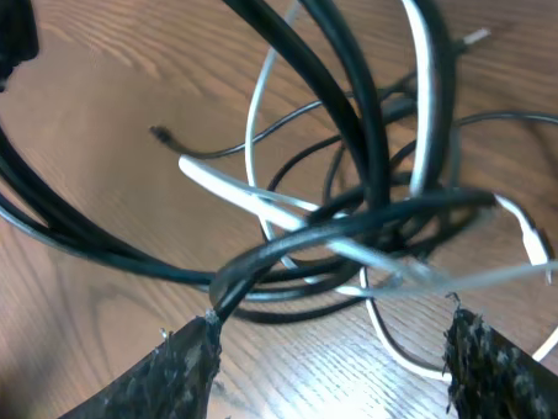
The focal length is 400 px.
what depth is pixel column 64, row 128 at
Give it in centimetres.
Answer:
51.7 centimetres
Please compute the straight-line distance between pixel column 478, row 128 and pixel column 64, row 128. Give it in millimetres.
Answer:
480 millimetres
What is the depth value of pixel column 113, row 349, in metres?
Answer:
0.359 metres
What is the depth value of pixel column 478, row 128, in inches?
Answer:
9.1 inches
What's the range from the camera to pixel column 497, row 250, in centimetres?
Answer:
20.9 centimetres
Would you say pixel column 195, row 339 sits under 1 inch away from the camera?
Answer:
no
